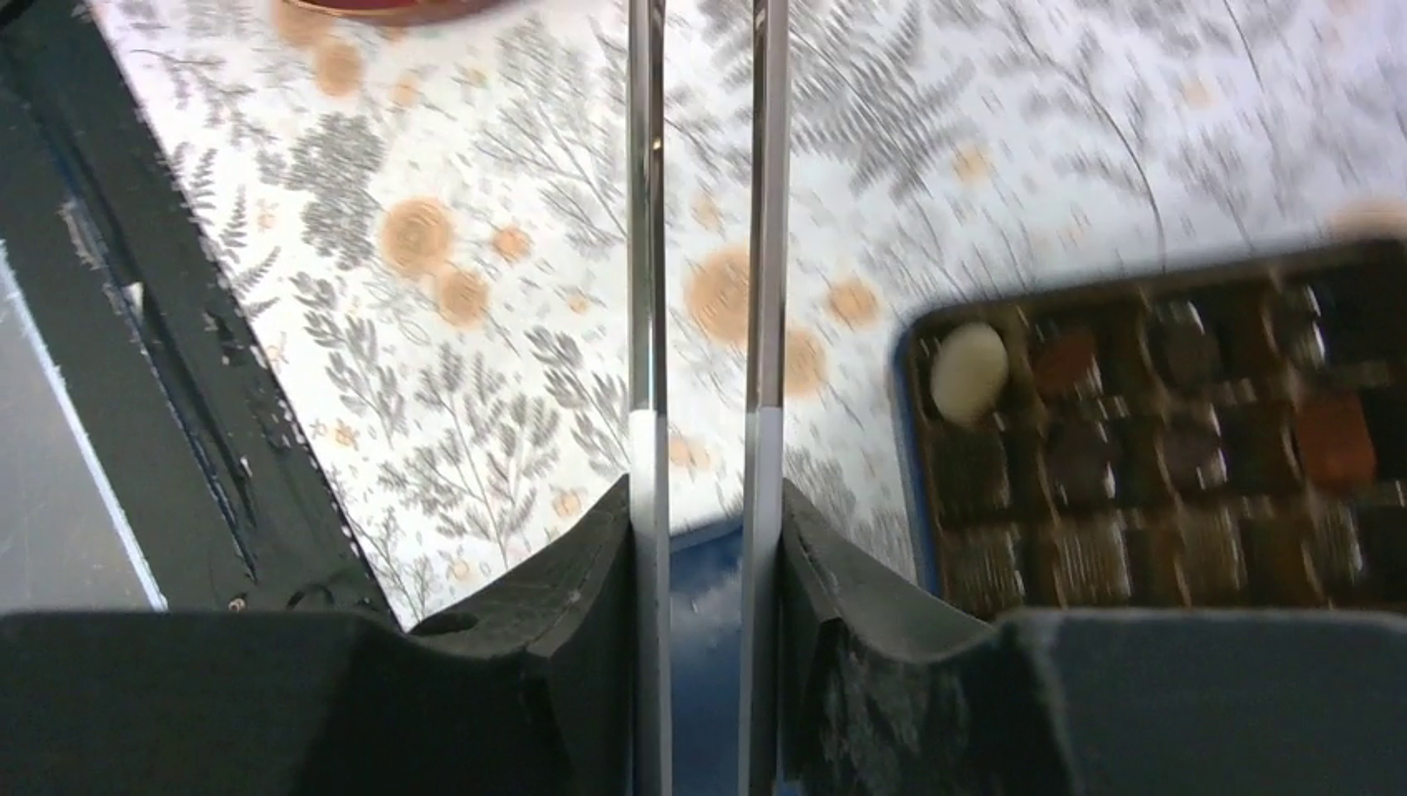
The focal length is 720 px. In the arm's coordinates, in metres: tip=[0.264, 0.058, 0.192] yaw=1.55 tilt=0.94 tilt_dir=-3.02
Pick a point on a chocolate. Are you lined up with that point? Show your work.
Chocolate: pixel (1062, 365)
Where the gripper would land if lowered straight down: (784, 465)
Gap right in the picture ≈ 0.114 m
Gap up in the picture ≈ 0.041 m
Picture right, in the arm's axes = (cos(yaw), sin(yaw)) = (cos(1.55), sin(1.55)) = (0.021, 1.000)
Picture up, in the arm's axes = (-sin(yaw), cos(yaw)) = (-1.000, 0.021)
Move = gap right · picture right + gap up · picture up = 0.114 · (0.021, 1.000) + 0.041 · (-1.000, 0.021) = (-0.039, 0.115) m
New position = tip + move = (0.264, 0.058) + (-0.039, 0.115) = (0.225, 0.173) m
Distance to move = √((-0.039)² + 0.115²) = 0.121 m
Lined up (within 0.02 m)? 0.121 ≥ 0.02, so no
